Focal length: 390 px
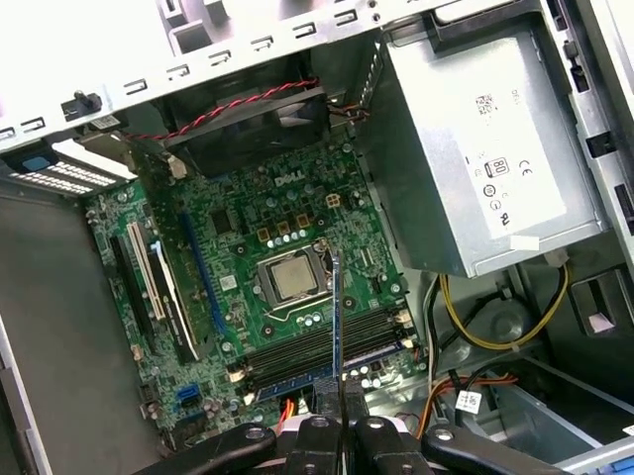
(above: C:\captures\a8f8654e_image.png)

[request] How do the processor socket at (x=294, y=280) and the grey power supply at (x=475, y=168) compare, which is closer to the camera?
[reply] the grey power supply
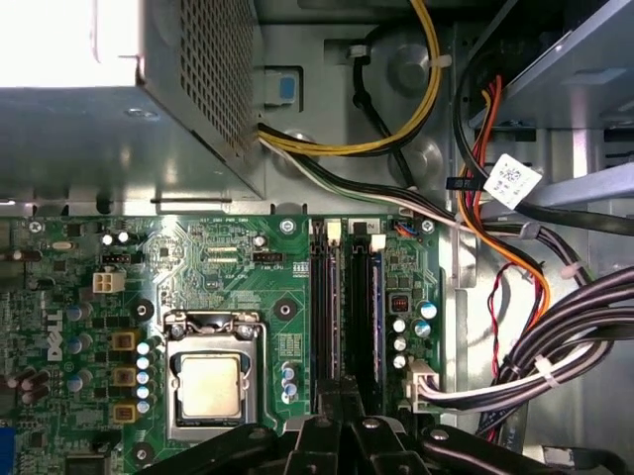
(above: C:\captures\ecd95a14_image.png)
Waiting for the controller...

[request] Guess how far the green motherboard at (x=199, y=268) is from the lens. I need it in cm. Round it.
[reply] 20 centimeters
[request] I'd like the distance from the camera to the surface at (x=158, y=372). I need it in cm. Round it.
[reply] 20 centimeters
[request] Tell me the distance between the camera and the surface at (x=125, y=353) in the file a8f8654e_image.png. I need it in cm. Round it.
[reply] 34 centimeters
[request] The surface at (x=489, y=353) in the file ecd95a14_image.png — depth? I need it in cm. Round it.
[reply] 21 centimeters
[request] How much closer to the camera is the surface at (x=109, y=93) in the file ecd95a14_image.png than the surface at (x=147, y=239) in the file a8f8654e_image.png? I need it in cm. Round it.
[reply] 27 centimeters
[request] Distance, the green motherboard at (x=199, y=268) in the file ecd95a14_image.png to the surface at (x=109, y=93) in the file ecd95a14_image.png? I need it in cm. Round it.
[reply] 14 centimeters
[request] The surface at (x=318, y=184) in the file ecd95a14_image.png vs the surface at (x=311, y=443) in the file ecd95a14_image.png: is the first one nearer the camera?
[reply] no
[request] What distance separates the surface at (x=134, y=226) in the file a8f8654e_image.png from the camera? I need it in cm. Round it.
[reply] 33 centimeters
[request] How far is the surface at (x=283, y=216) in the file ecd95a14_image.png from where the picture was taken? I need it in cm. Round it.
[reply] 21 centimeters
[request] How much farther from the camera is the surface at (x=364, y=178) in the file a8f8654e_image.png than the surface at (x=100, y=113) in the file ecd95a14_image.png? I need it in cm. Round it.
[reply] 28 centimeters
